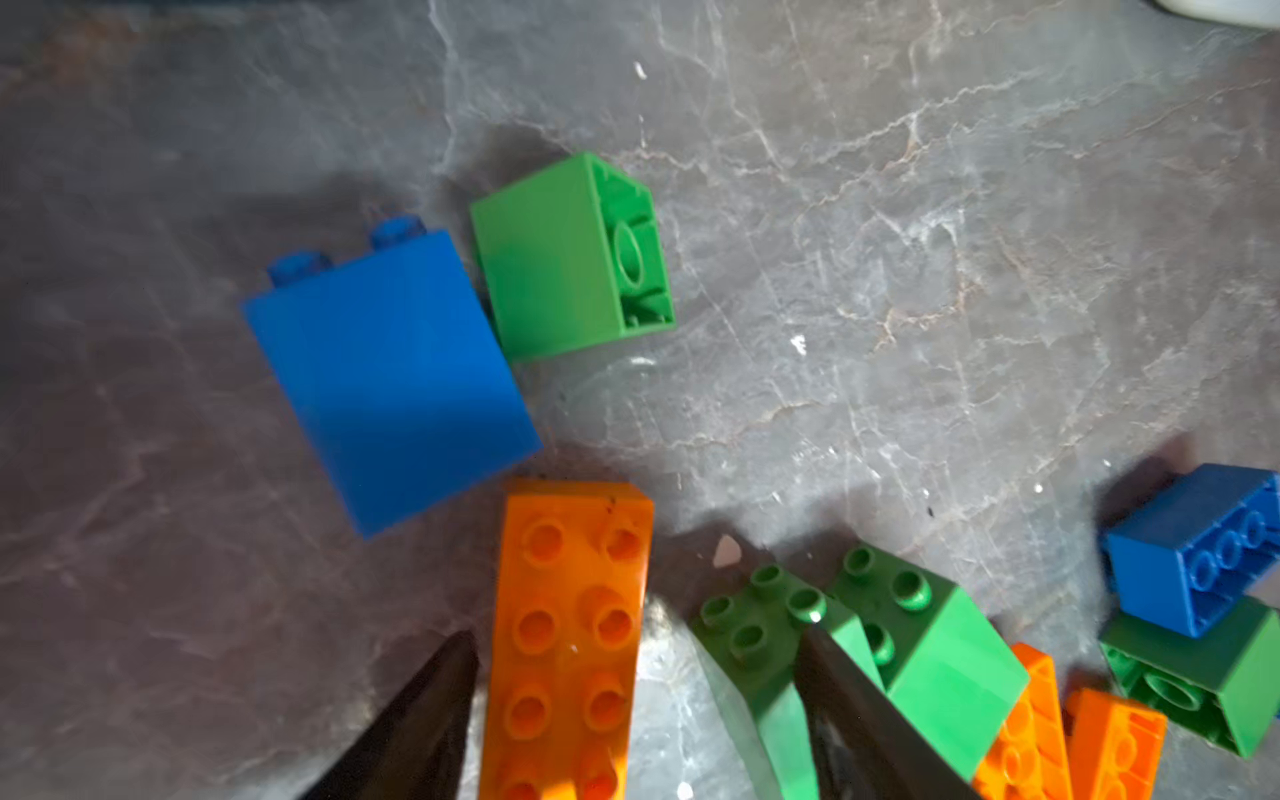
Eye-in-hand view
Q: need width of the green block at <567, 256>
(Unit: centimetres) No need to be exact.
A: 4 cm
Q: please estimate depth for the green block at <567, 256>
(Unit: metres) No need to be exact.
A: 0.09 m
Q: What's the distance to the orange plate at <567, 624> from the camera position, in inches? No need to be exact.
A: 3 in
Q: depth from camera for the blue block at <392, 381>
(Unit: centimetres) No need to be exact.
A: 7 cm
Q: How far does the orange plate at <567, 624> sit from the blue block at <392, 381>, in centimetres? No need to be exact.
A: 5 cm
